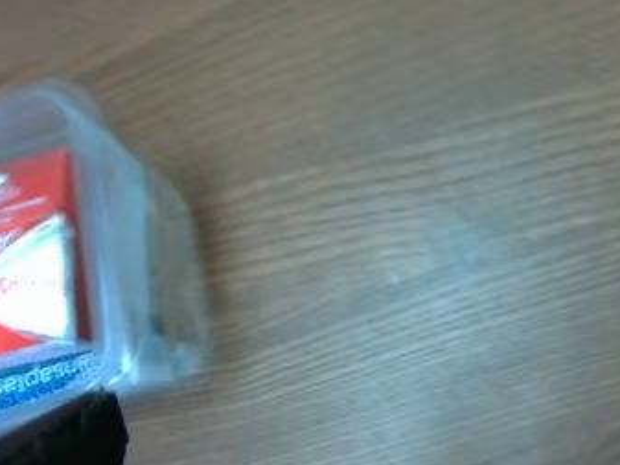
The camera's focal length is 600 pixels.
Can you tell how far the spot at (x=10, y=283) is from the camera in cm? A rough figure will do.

27

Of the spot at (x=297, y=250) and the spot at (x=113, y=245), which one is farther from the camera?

spot at (x=297, y=250)

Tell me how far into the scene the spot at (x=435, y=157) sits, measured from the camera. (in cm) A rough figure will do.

31

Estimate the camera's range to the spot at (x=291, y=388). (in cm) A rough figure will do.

31

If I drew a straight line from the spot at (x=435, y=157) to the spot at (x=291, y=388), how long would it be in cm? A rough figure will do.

14

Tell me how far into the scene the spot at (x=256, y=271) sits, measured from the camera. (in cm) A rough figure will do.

33

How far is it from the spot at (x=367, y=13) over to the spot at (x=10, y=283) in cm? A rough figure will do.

23

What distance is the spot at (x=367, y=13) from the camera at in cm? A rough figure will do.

34

